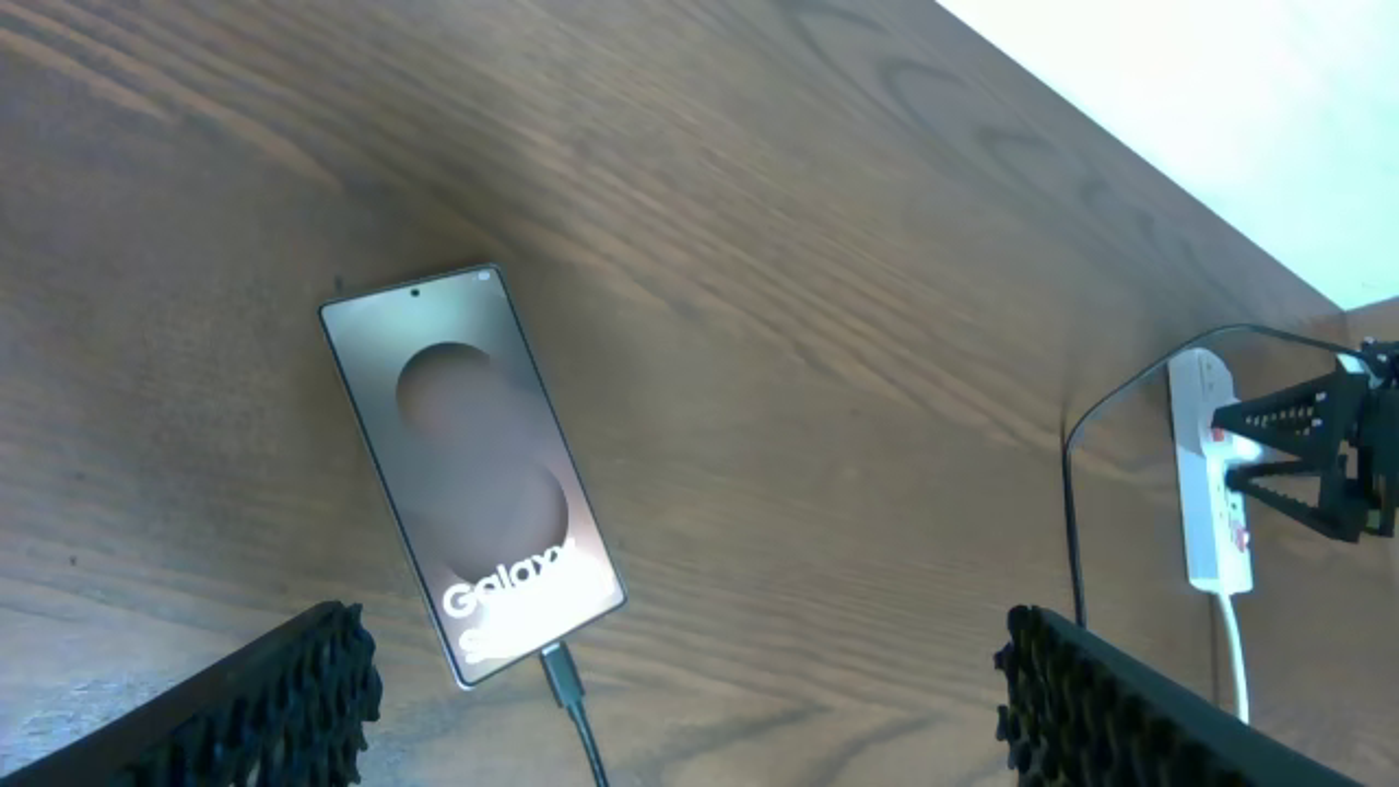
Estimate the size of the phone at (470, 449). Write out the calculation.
Actual span ≈ 15.9 cm
Edge pixels: (408, 285), (544, 645)
Span in the image = √((544 - 408)² + (645 - 285)²) = 385 px
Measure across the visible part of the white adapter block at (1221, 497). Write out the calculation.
Actual span ≈ 20.7 cm
Edge pixels: (1208, 352), (1231, 594)
Span in the image = √((1231 - 1208)² + (594 - 352)²) = 243 px
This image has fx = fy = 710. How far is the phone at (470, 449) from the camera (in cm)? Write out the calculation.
Depth = focal length · actual span / span in the image = 710 · 15.9 / 385 = 29.3 cm
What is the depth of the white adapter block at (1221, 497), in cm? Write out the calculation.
Depth = focal length · actual span / span in the image = 710 · 20.7 / 243 = 60.5 cm
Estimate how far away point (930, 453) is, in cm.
44.8
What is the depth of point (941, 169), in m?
0.522
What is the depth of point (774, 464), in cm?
38.2
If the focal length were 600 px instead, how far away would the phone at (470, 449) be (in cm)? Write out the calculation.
Depth = focal length · actual span / span in the image = 600 · 15.9 / 385 = 24.8 cm
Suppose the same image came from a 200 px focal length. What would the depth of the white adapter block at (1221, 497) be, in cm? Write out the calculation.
Depth = focal length · actual span / span in the image = 200 · 20.7 / 243 = 17.0 cm
